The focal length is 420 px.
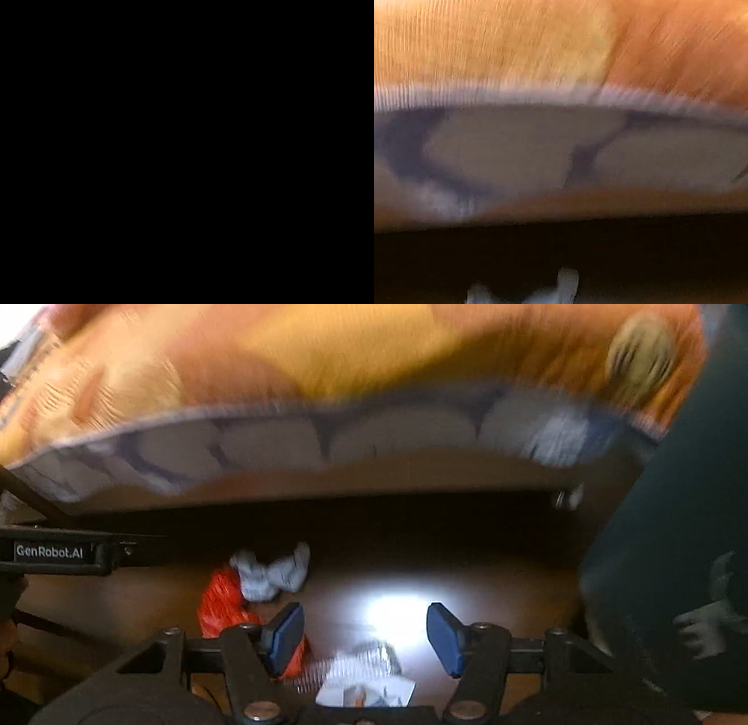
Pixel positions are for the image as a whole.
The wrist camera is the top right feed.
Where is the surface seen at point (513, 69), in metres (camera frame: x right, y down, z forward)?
(-0.023, -0.040, 0.198)

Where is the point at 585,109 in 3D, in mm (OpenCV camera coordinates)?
(12, -22, 213)

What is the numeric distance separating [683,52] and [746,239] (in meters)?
0.417

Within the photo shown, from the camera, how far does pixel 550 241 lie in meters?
0.527

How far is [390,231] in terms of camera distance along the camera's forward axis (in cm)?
53.4

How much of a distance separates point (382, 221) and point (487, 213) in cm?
9.2

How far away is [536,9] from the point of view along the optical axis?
0.634 ft

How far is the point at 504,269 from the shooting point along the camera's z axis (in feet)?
1.665

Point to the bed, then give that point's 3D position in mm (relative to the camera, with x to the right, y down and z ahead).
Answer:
(626, 70), at (31, -40, 201)

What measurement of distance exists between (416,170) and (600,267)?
0.328 meters

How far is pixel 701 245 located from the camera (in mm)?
524

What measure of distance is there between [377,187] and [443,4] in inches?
4.90

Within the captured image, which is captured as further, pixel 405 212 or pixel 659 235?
pixel 659 235

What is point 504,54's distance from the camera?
0.643ft

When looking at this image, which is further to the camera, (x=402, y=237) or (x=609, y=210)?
(x=402, y=237)

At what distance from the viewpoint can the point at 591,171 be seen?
0.880 feet

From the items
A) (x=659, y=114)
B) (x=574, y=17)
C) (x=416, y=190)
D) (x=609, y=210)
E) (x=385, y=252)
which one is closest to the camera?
(x=574, y=17)

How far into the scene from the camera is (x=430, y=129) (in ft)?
0.711
